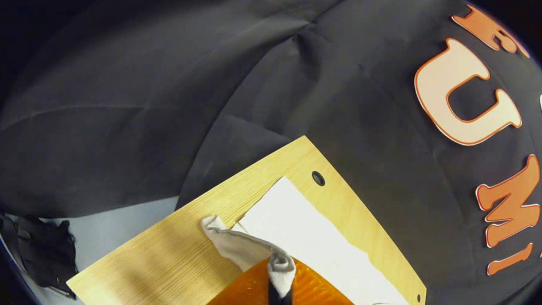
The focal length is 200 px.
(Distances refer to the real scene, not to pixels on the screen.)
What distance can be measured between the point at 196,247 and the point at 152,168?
1.904ft

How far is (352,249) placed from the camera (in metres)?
0.475

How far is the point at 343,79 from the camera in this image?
534 millimetres

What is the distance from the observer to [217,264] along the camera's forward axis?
26.4cm

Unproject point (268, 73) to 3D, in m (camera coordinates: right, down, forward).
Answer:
(-0.010, -0.300, 0.599)

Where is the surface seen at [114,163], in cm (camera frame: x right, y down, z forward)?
(-56.0, 1.7, 53.6)

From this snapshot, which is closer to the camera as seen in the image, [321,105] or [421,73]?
[421,73]

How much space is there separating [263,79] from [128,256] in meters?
0.639

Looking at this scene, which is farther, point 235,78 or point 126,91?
point 235,78

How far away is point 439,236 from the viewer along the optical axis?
48.1 cm

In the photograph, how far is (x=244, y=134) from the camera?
742 millimetres

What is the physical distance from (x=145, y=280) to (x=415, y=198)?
77.4 centimetres

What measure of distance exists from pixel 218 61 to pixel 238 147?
394 mm

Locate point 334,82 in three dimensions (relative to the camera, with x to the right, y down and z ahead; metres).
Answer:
(0.193, -0.256, 0.556)

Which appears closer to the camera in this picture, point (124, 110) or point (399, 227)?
point (124, 110)

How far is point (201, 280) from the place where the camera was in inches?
9.06

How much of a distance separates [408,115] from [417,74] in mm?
147

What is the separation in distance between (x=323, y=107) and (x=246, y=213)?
453 millimetres

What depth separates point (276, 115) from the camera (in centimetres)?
70.7

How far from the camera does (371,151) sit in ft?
1.919

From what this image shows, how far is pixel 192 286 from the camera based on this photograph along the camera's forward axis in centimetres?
21.5
